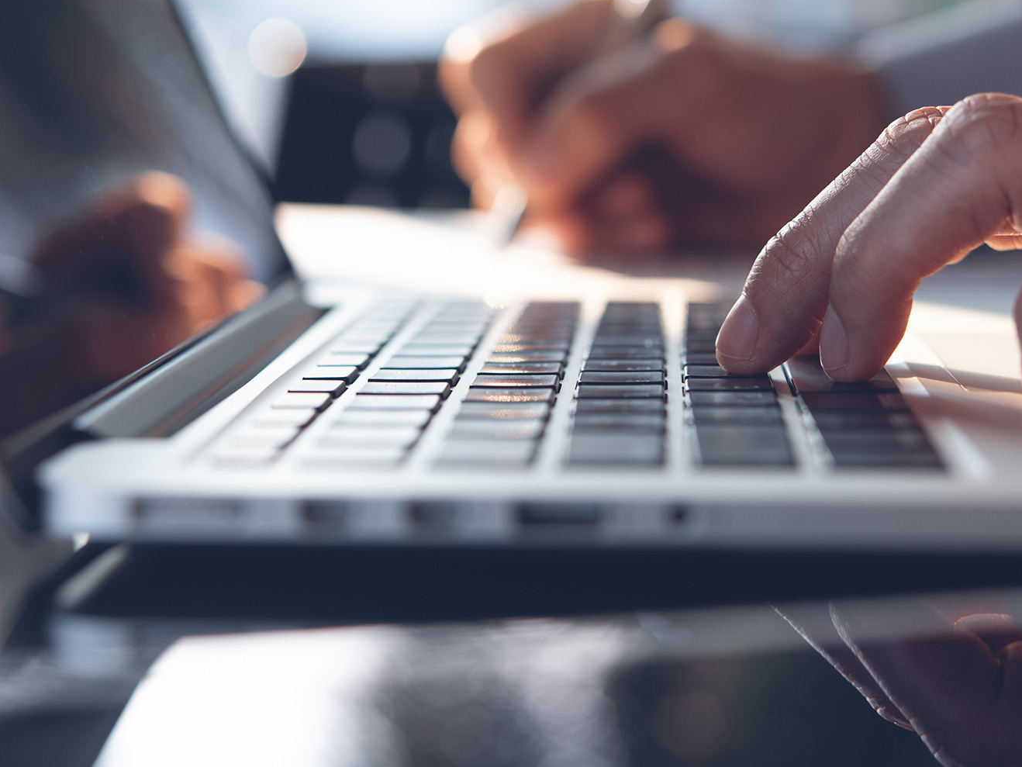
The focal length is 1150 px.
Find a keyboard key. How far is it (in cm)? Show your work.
Pixel: (823, 383)
Edge pixels: (785, 371), (895, 388)
Size in pixels = √((895 − 785)² + (388 − 371)²) = 111 px
Real size ≈ 1.5 cm
Distance from the camera = focal length × real size ÷ size in pixels = 1150 × 1.5 ÷ 111 = 15.5 cm
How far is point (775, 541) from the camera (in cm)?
11.0
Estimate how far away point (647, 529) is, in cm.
11.0
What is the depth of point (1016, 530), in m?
0.109
